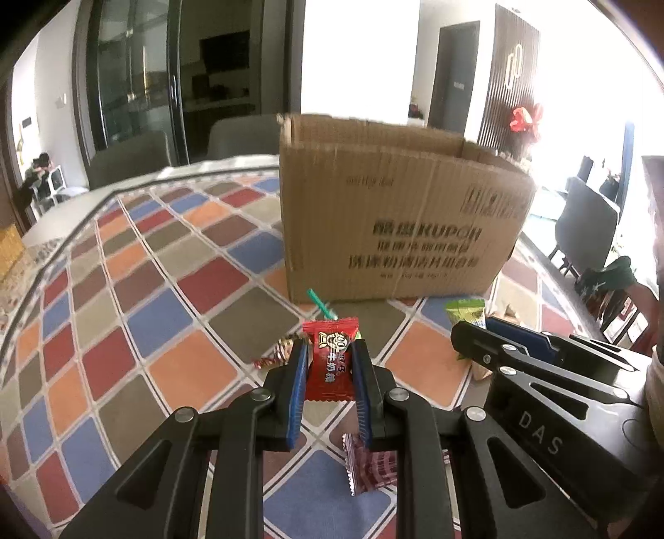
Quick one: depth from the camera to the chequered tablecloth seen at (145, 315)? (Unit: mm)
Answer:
219 mm.
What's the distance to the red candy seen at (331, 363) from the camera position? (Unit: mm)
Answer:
108 mm.
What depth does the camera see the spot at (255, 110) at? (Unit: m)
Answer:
1.272 m.
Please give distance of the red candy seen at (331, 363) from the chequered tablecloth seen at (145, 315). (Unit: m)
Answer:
0.224 m.
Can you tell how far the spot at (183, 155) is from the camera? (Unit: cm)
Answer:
124.8 cm.
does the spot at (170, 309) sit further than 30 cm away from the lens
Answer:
No.
